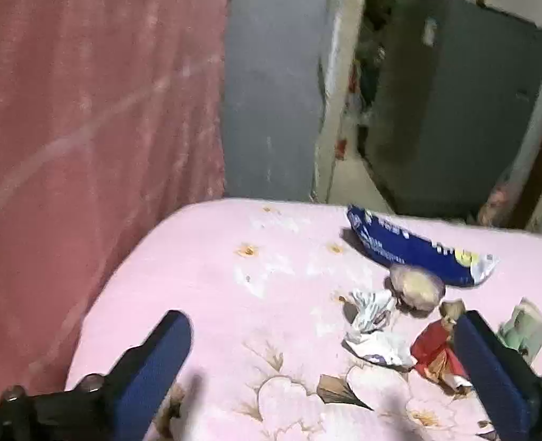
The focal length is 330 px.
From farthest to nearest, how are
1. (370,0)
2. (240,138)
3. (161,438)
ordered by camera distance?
(370,0), (240,138), (161,438)

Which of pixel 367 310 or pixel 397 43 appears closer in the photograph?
pixel 367 310

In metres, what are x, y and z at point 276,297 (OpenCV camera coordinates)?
(0.003, 0.049, 0.204)

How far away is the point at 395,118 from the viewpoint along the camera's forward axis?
3.906ft

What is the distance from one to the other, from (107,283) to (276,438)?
158mm

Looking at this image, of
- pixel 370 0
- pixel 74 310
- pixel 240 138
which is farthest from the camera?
pixel 370 0

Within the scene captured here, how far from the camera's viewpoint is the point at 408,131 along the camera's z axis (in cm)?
106.9

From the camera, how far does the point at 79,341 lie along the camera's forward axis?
6.73 inches

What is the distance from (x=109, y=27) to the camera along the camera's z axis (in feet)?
0.56

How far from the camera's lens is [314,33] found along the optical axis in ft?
1.76

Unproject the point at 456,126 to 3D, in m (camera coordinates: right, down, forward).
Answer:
(0.629, -0.331, 0.962)

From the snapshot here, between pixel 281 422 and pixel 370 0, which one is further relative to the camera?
pixel 370 0

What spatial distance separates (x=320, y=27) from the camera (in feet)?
1.74

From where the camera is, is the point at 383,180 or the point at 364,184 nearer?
the point at 383,180

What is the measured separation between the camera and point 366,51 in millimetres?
1397

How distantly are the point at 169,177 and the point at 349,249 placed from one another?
0.22 m

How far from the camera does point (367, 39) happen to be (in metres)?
1.36

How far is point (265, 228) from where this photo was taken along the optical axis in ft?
0.83

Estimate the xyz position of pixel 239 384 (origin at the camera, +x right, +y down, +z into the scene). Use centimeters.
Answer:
(-1.8, 8.2, 15.0)

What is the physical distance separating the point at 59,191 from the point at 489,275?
0.33m

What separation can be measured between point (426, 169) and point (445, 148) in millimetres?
108

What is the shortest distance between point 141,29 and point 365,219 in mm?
240

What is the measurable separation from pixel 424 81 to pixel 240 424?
3.660ft
